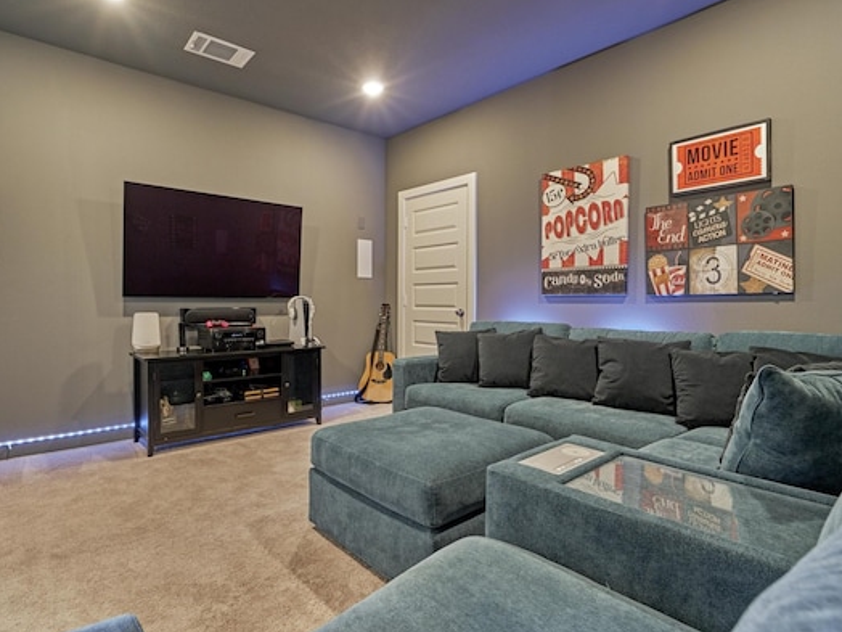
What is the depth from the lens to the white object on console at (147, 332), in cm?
350.0
